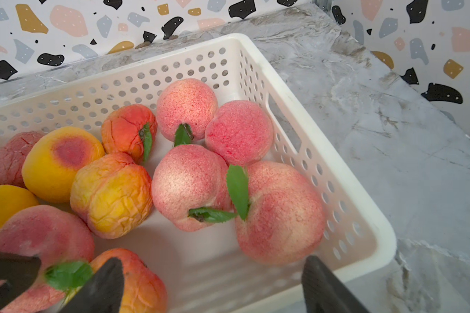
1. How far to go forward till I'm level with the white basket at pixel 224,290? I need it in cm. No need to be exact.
Roughly 7 cm ahead of the tips.
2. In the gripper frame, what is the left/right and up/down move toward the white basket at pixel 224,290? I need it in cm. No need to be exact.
Shift 1 cm to the right and 12 cm down.
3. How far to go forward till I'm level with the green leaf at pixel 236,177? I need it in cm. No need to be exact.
Roughly 8 cm ahead of the tips.
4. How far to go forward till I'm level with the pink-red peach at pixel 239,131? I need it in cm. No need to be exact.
Roughly 14 cm ahead of the tips.
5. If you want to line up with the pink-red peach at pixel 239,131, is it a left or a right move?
Right, judging by the image.
